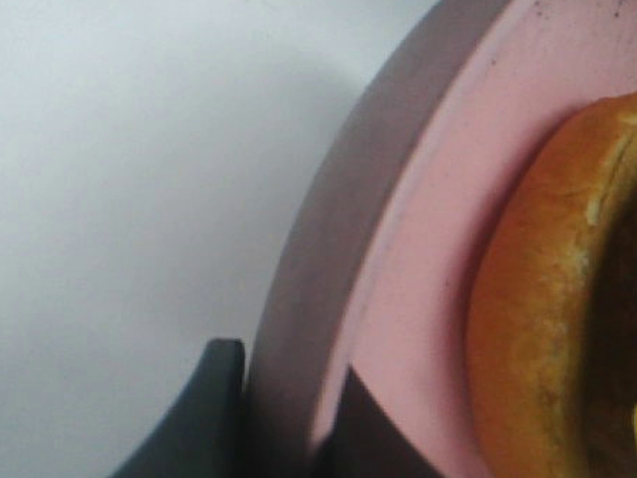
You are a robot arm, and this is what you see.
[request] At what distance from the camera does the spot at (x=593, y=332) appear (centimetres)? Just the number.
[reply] 12.7
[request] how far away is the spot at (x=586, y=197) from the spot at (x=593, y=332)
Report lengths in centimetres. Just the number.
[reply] 2.3
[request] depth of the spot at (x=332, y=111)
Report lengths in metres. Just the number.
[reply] 0.275
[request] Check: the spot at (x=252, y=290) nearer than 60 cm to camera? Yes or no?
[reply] yes
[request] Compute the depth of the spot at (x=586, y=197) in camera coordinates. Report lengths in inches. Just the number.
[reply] 5.1
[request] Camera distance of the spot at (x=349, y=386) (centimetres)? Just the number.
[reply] 10.0
